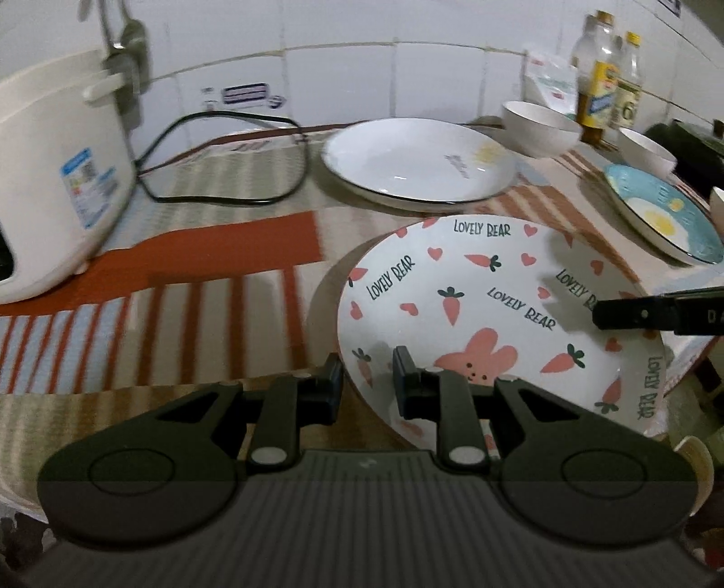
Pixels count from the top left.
What's the camera depth reading for the small sun motif near (487, 155)? Tell me briefly. -> 35.4 cm or so.
From the camera's point of view, is the spot at pixel (545, 252) or the spot at pixel (199, 74) farther away? Answer in a sentence. -> The more distant is the spot at pixel (199, 74).
What is the distance between the small sun motif near (487, 155) and the spot at pixel (545, 252), measured point to point? Answer in a sentence. -> That's roughly 17.8 cm.
Let me check the distance from the spot at pixel (126, 75) to the spot at pixel (199, 74). Answer in a sentence. -> My estimate is 10.6 cm.
Say which is nearer to the lens: the spot at pixel (126, 75) or the spot at pixel (252, 514). Tell me briefly. -> The spot at pixel (252, 514).
How far away from the viewer does the spot at pixel (193, 110) sit? Tell me briefly. -> Roughly 38.4 cm.
